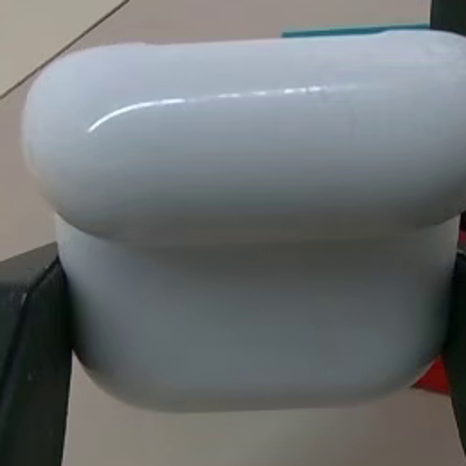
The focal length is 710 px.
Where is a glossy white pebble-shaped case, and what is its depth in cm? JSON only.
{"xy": [259, 198], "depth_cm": 7.1}
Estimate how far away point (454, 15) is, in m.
0.17
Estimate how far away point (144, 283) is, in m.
0.09
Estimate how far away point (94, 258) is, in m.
0.09
